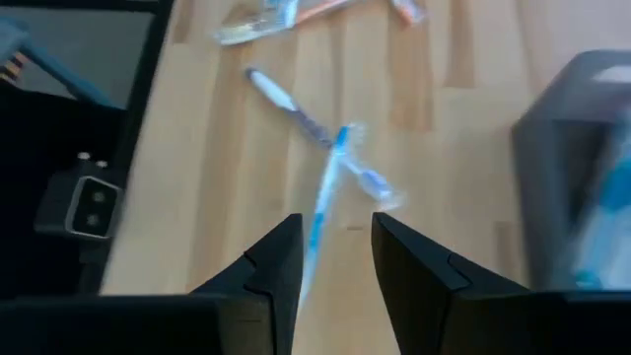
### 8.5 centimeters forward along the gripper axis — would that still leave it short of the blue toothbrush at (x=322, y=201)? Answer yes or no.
Yes

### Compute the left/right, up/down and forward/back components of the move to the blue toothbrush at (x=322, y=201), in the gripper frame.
0.4 centimeters left / 5.9 centimeters down / 14.9 centimeters forward

